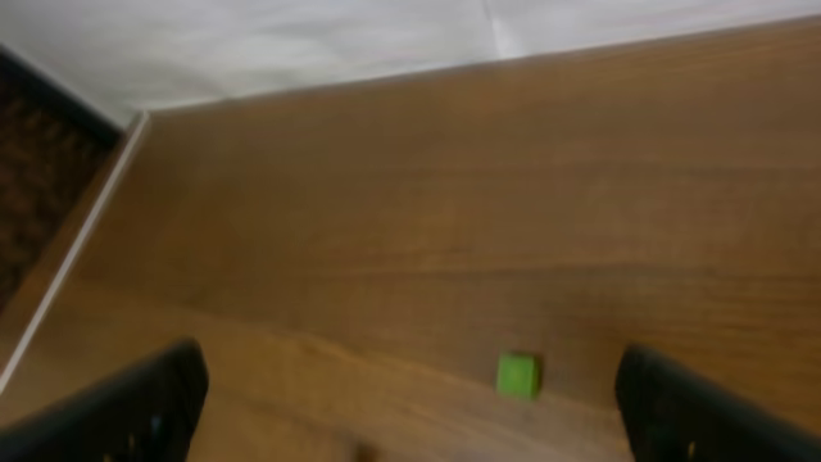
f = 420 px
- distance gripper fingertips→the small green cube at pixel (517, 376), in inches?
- Measured from the fingertips, the small green cube at pixel (517, 376) is 10.3 inches away.
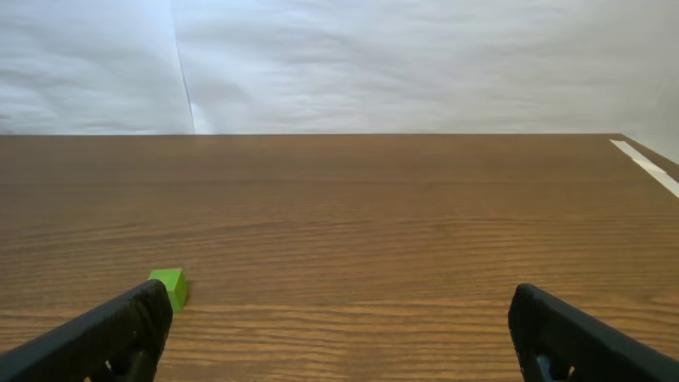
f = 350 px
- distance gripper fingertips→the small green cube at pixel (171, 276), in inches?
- Measured from the fingertips, the small green cube at pixel (171, 276) is 9.9 inches away.
